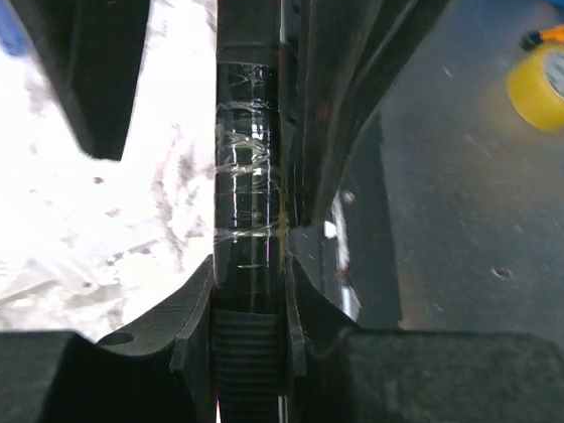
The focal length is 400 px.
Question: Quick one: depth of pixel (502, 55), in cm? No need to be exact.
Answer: ~57cm

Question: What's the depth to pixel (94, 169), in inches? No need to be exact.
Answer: ~14in

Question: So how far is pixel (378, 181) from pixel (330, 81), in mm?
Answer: ~366mm

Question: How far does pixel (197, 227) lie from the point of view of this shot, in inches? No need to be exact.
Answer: ~14in

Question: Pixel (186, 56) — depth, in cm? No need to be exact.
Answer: ~42cm

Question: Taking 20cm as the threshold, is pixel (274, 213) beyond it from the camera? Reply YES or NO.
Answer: NO

